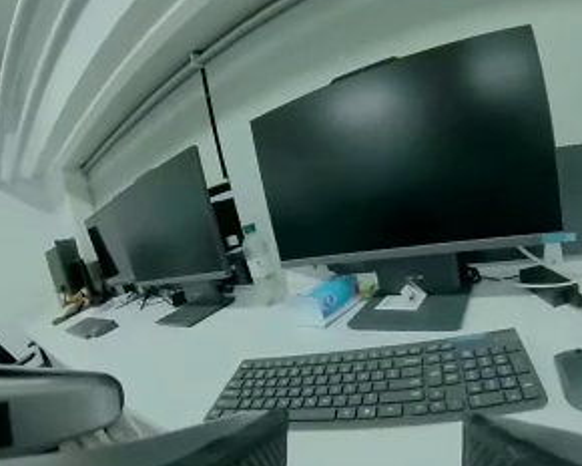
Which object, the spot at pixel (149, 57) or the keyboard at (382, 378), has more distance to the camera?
That would be the spot at pixel (149, 57).
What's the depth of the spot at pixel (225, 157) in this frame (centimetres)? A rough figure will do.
142 centimetres from the camera.
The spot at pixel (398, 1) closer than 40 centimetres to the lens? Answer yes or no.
no
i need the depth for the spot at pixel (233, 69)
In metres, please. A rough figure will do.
Estimated at 1.29 metres.
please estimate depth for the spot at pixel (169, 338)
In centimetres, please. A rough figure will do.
Looks like 79 centimetres.
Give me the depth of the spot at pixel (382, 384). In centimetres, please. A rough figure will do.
Somewhere near 32 centimetres.
